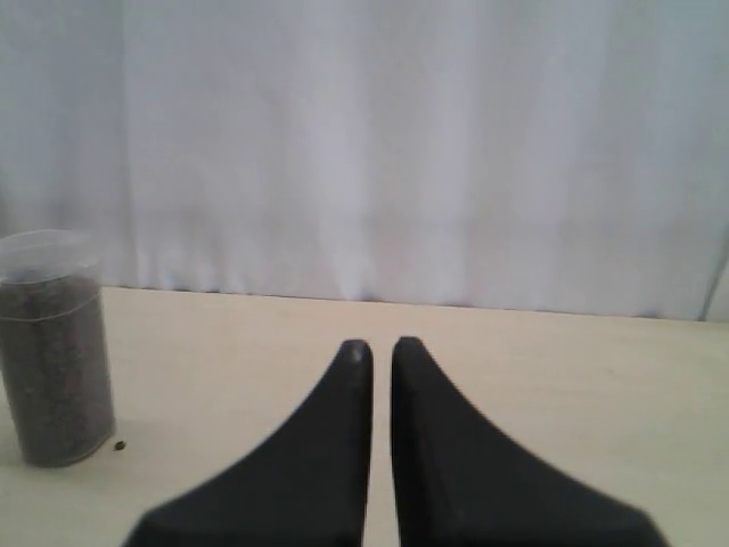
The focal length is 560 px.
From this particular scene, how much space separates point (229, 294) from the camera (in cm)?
75.3

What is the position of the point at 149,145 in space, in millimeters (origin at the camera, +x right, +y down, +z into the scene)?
(-260, -130, 687)

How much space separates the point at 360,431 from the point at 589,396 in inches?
20.28

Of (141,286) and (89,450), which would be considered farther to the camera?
(141,286)

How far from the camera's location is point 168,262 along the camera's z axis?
2.460 feet

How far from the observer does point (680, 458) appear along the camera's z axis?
0.453m

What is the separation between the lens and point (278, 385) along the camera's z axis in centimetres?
54.5

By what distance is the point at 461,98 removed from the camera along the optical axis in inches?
24.13

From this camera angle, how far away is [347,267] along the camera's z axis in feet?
2.350

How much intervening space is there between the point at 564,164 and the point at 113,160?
54.0cm

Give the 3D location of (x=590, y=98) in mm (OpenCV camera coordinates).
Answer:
(238, -162, 595)

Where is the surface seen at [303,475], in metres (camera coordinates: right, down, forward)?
(-0.007, 0.026, 0.066)

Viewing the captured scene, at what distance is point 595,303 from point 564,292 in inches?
1.58

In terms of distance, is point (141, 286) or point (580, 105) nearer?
point (580, 105)

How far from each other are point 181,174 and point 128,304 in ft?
0.594

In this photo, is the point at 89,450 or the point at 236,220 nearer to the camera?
the point at 89,450

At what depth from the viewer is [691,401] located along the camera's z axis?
0.528 metres

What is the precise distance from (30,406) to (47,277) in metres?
0.105

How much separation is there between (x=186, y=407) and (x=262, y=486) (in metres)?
0.488

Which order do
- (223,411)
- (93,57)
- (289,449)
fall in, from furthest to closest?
(93,57) > (223,411) > (289,449)

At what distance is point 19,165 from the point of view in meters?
0.723

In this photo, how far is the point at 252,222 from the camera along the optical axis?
70.9cm

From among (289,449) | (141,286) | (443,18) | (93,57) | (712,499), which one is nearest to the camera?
(289,449)
